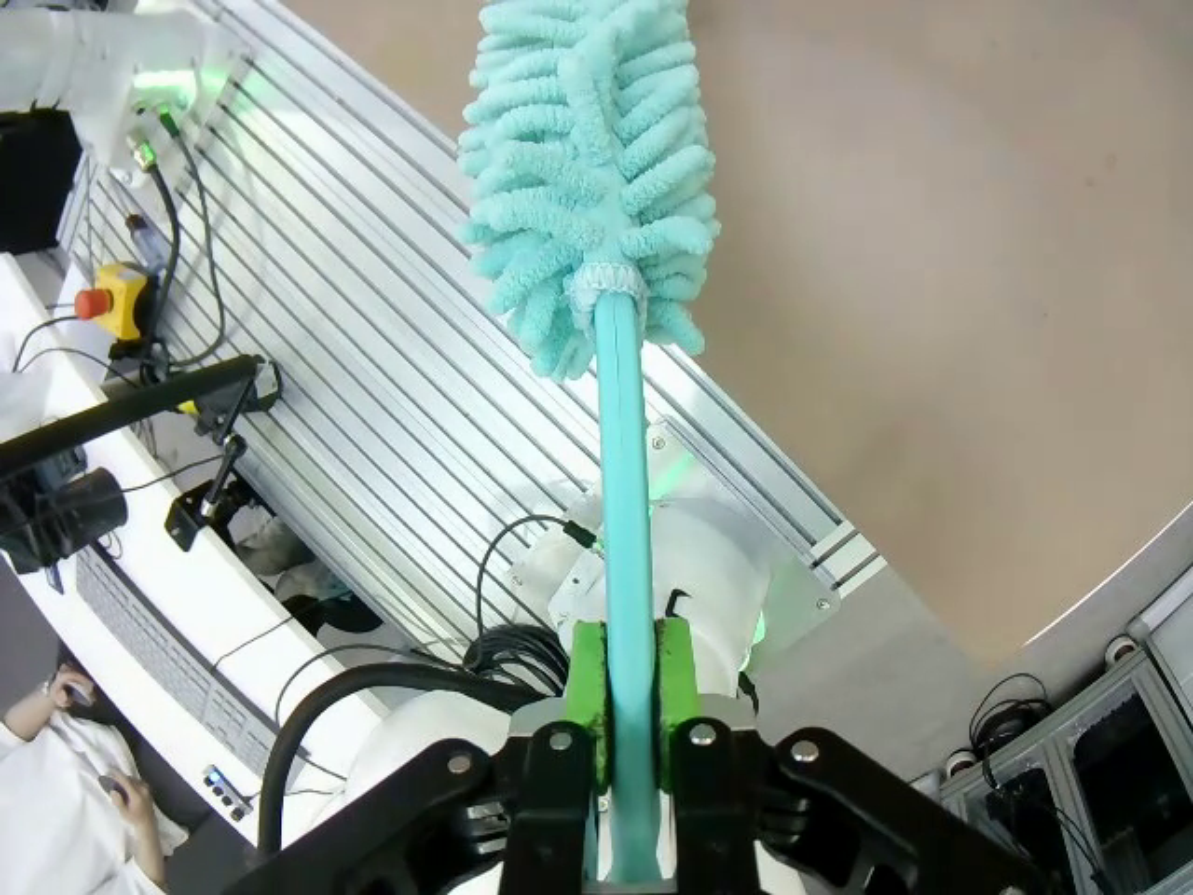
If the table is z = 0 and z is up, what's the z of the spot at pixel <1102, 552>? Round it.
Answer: Its height is 13 centimeters.
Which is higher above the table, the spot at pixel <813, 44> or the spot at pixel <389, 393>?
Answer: It's the spot at pixel <813, 44>.
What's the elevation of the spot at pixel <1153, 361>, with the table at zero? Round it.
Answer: Its height is 14 centimeters.
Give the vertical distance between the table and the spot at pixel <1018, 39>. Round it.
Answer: Its height is 14 centimeters.
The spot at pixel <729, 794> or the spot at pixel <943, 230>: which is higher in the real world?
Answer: The spot at pixel <729, 794> is higher.
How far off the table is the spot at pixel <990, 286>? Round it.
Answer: It's 14 centimeters up.
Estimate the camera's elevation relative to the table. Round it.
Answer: The camera is at 54 centimeters.
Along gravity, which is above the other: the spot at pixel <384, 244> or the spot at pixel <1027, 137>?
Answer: It's the spot at pixel <1027, 137>.
